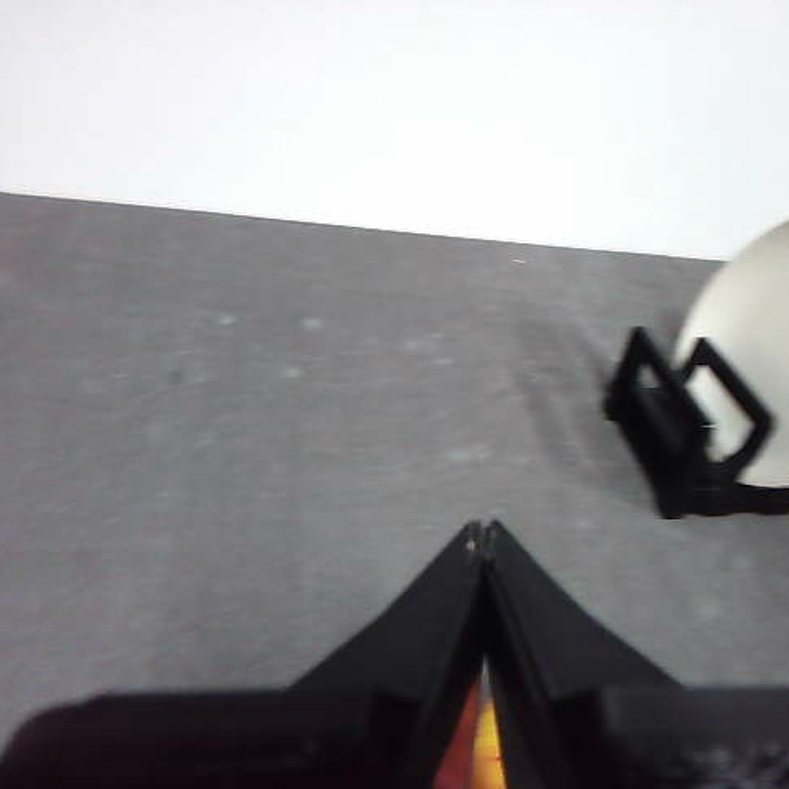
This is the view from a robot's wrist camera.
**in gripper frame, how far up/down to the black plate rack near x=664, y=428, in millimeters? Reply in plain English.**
It's 126 millimetres down in the gripper's frame.

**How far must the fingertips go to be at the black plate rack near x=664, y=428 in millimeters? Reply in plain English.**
My estimate: 394 millimetres.

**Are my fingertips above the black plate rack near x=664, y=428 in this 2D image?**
No.

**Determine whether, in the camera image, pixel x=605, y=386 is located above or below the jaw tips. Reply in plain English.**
In the camera image, pixel x=605, y=386 is above the jaw tips.

